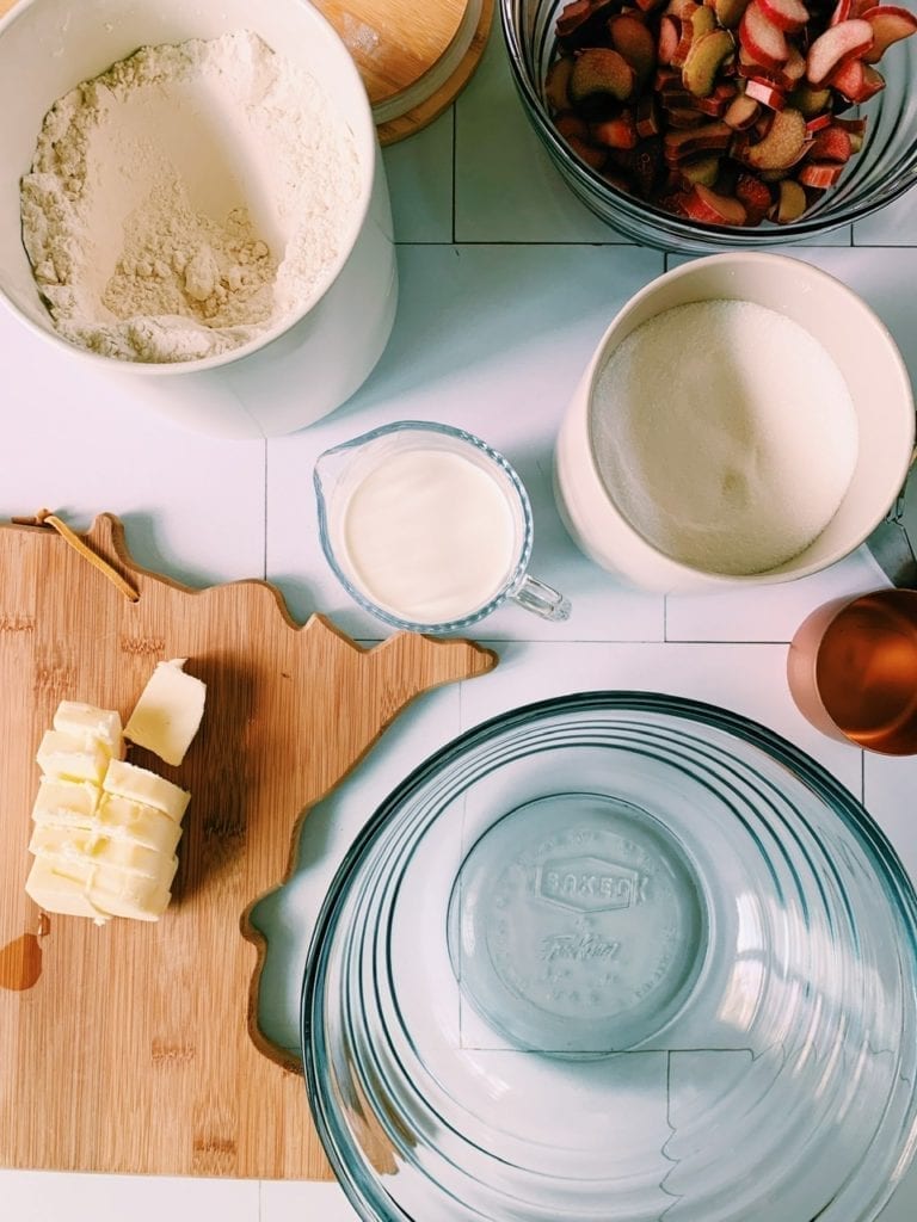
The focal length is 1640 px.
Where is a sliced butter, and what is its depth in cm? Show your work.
Pixel: (99, 851)
Endpoints: (32, 835), (172, 868)
Apparent size = sqrt((172 - 32)^2 + (868 - 835)^2) = 144 px
Actual size: about 6.2 cm
Depth = focal length * actual size / apparent size = 1640 * 6.2 / 144 = 70.6 cm
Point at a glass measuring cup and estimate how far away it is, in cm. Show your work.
Pixel: (429, 528)
Endpoints: (321, 455), (564, 618)
Apparent size = sqrt((564 - 321)^2 + (618 - 455)^2) = 293 px
Actual size: about 13.0 cm
Depth = focal length * actual size / apparent size = 1640 * 13.0 / 293 = 72.8 cm
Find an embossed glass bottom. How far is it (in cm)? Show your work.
Pixel: (576, 925)
Endpoints: (573, 1053), (578, 794)
Apparent size = sqrt((578 - 573)^2 + (1053 - 794)^2) = 259 px
Actual size: about 11.5 cm
Depth = focal length * actual size / apparent size = 1640 * 11.5 / 259 = 72.8 cm
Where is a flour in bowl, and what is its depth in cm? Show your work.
Pixel: (188, 199)
Endpoints: (48, 304), (324, 94)
Apparent size = sqrt((324 - 48)^2 + (304 - 94)^2) = 347 px
Actual size: about 14.0 cm
Depth = focal length * actual size / apparent size = 1640 * 14.0 / 347 = 66.2 cm
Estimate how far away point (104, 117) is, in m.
0.66
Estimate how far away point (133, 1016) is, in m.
0.74
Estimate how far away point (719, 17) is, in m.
0.67
